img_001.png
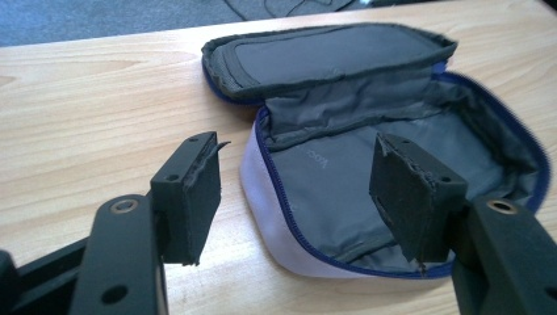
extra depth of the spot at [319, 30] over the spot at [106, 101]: 4.9 cm
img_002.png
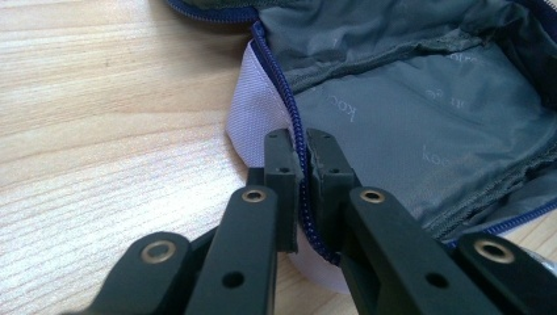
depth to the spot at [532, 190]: 12.8 cm
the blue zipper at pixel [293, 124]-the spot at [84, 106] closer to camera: the blue zipper at pixel [293, 124]
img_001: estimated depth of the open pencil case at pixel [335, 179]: 20.5 cm
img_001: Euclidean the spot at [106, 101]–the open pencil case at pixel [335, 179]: 19.1 cm
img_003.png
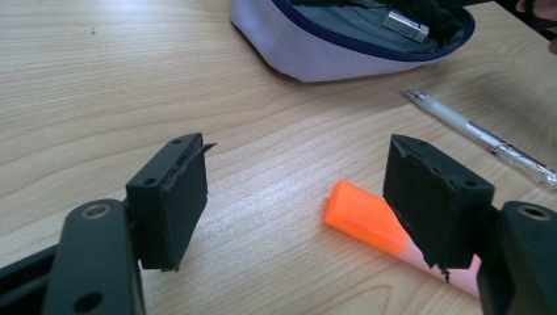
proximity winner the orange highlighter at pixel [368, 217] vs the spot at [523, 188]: the orange highlighter at pixel [368, 217]
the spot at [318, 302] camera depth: 12.3 cm
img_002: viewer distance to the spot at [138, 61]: 13.2 cm
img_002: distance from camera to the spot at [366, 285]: 6.7 cm
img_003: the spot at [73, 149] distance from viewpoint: 12.9 cm
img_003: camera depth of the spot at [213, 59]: 19.2 cm
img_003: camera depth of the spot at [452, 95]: 26.2 cm
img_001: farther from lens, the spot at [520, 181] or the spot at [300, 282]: the spot at [520, 181]
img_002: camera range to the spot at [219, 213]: 11.4 cm
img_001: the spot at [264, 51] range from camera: 24.5 cm
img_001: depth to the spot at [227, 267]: 17.7 cm
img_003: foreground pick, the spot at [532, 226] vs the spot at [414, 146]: the spot at [532, 226]
